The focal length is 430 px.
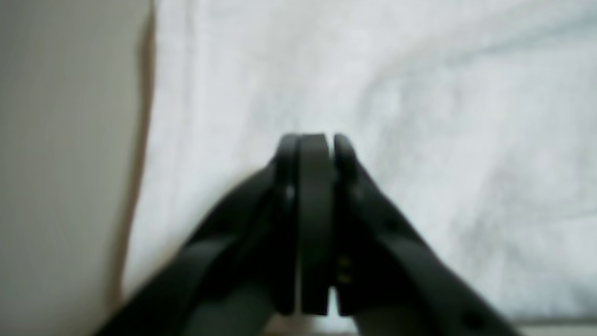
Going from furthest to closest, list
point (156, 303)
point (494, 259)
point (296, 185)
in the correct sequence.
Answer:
point (494, 259)
point (296, 185)
point (156, 303)

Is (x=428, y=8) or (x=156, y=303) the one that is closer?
(x=156, y=303)

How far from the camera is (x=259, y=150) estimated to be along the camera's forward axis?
158 mm

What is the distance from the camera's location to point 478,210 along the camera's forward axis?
0.147 metres

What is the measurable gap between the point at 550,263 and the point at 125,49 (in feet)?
0.580

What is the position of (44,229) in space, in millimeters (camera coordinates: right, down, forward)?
(-98, 24, 167)

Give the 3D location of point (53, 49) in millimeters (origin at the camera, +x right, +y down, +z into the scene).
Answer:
(-101, -49, 182)

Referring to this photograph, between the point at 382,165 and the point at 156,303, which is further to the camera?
the point at 382,165

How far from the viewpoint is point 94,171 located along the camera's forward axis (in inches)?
6.59

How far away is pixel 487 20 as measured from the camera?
0.156m

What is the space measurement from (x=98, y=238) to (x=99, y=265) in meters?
0.010

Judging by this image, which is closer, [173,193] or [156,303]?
[156,303]

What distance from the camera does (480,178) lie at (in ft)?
0.486

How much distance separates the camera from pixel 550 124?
150mm

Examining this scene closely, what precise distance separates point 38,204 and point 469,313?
0.168m

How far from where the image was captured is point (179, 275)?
0.071 metres

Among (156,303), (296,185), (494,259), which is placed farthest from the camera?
(494,259)

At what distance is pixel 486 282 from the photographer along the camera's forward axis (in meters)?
0.142

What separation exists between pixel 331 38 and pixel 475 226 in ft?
0.281

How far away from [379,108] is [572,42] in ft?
0.244

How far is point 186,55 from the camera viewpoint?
166mm

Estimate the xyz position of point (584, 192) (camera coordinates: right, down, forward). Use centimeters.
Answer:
(9.8, 0.8, 14.3)

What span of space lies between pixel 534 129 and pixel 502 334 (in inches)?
4.47
